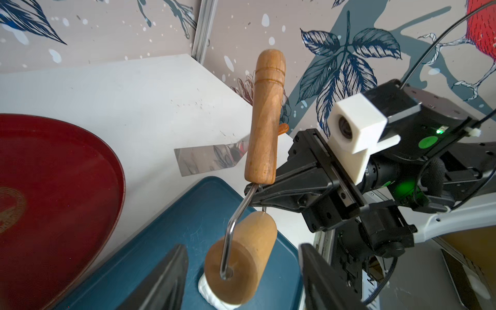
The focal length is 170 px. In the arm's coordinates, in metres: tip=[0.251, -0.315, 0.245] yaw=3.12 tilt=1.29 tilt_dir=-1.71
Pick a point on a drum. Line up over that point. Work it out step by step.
Drum: at (241, 260)
Spot straight below the gripper: (229, 263)
Error right in the picture: about 0.007 m
Error up in the picture: about 0.001 m
Picture right, in the arm's axes = (cos(yaw), sin(yaw)) = (cos(3.12), sin(3.12)) = (-1.000, 0.022)
Picture up, in the arm's axes = (-sin(yaw), cos(yaw)) = (-0.022, -1.000)
Move = error right * picture right + error up * picture up = 0.007 * (-1.000, 0.022) + 0.001 * (-0.022, -1.000) = (-0.007, -0.001) m
Target = tip + move = (0.251, -0.315) + (-0.007, -0.001) = (0.244, -0.316) m
Length of the move = sqrt((-0.007)^2 + (-0.001)^2) = 0.007 m
Already lined up (within 0.02 m)? 0.007 < 0.02, so yes
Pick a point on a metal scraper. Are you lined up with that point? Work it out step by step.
Metal scraper: at (209, 160)
Spot straight below the gripper: (229, 263)
Error right in the picture: about 0.001 m
Error up in the picture: about 0.257 m
Picture right, in the arm's axes = (cos(yaw), sin(yaw)) = (cos(3.12), sin(3.12)) = (-1.000, 0.022)
Picture up, in the arm's axes = (-sin(yaw), cos(yaw)) = (-0.022, -1.000)
Move = error right * picture right + error up * picture up = 0.001 * (-1.000, 0.022) + 0.257 * (-0.022, -1.000) = (-0.007, -0.257) m
Target = tip + move = (0.251, -0.315) + (-0.007, -0.257) = (0.244, -0.572) m
Length of the move = sqrt((-0.007)^2 + (-0.257)^2) = 0.257 m
Lined up (within 0.02 m)? 0.257 >= 0.02, so no
